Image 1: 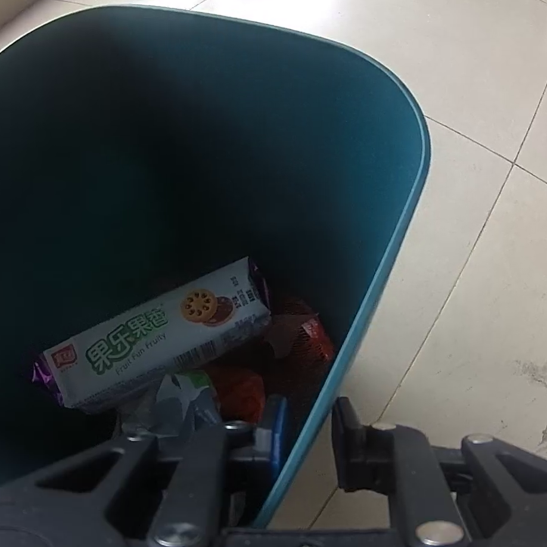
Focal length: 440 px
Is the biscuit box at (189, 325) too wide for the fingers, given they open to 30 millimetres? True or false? True
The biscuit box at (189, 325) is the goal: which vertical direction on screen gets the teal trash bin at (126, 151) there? Down
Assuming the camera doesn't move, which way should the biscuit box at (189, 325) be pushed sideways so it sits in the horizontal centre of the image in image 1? Right
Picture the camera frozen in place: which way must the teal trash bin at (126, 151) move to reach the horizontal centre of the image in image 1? Right
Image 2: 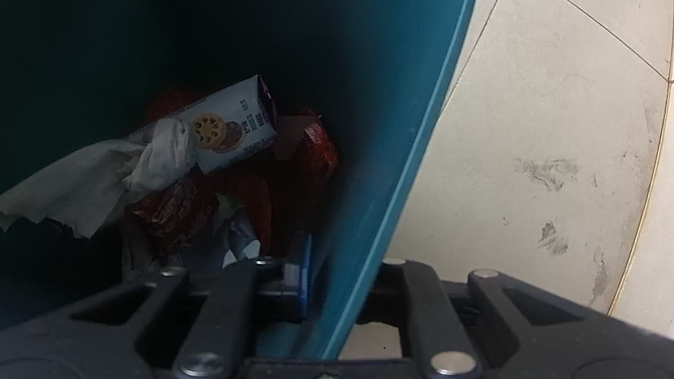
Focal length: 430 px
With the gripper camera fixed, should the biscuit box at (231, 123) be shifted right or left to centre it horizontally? Right
